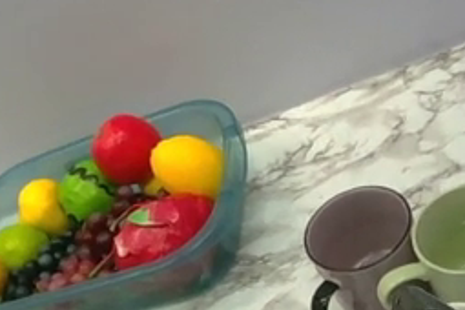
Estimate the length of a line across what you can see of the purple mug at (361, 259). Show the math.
Physical span ≈ 8.3 cm
Opposite edges: (313, 263), (413, 255)
Span in the image = √((413 − 313)² + (263 − 255)²) = 100 px
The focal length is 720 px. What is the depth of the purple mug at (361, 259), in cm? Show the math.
Distance = focal length × physical span ÷ span in the image = 720 × 8.3 ÷ 100 = 59.8 cm
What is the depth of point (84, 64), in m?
0.842
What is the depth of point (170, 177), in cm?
74.0
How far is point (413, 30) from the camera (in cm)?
80.8
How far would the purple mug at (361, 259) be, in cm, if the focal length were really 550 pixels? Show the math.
Distance = focal length × physical span ÷ span in the image = 550 × 8.3 ÷ 100 = 45.6 cm
